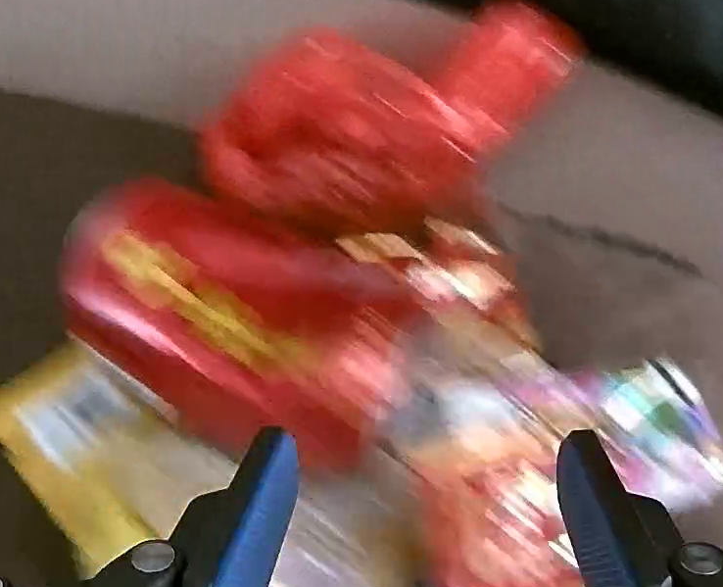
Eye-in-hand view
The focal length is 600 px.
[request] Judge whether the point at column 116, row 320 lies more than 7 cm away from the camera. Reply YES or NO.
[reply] YES
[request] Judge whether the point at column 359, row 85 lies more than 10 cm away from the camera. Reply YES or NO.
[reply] YES
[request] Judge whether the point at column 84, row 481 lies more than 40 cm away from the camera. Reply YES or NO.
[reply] NO
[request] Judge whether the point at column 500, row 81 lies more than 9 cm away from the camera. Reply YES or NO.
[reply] YES
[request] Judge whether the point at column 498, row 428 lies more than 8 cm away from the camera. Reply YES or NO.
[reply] YES
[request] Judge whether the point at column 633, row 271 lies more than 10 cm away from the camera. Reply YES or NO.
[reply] YES
